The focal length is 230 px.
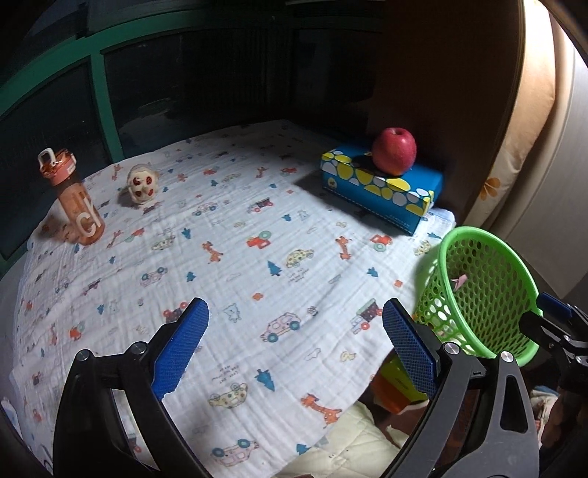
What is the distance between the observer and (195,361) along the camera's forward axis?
0.752ft

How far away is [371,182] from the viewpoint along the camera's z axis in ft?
1.235

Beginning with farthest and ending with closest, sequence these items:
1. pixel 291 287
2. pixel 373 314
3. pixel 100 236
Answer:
pixel 100 236 > pixel 291 287 > pixel 373 314

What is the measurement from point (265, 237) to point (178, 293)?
17.0 centimetres

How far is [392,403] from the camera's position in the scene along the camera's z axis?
40.0 centimetres

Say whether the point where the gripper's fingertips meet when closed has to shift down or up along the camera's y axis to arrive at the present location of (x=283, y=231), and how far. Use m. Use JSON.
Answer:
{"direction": "up", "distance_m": 0.046}

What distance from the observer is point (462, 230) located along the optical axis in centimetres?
32.5

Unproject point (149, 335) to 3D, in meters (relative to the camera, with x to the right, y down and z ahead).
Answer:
(-0.201, 0.134, 0.243)

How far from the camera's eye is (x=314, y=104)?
0.731 m

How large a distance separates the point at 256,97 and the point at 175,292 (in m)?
0.748

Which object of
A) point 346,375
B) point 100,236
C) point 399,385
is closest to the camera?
point 346,375

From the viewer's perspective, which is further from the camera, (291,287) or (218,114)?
(218,114)

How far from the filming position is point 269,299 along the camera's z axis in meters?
0.299

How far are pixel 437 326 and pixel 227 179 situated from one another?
51.6 cm

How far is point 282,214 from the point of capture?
421 mm

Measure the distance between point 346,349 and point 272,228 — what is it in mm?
236

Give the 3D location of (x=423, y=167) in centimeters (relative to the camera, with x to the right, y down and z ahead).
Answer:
(26.7, -14.7, 40.3)

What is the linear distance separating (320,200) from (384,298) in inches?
9.37

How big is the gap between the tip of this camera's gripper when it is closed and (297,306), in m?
0.172

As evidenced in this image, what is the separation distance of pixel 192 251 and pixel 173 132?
48.2cm

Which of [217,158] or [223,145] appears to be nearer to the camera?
[217,158]

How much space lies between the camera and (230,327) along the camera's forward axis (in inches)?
10.54

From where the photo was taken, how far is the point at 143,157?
0.534 m

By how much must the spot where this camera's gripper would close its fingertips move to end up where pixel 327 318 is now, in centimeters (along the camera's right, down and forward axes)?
(4.0, 7.0, 14.6)

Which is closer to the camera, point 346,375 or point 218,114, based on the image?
point 346,375

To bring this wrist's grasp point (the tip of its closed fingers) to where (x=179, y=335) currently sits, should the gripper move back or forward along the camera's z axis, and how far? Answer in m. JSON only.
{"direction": "back", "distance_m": 0.052}

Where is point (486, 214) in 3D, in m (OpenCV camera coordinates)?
(0.680, -0.082, 0.592)
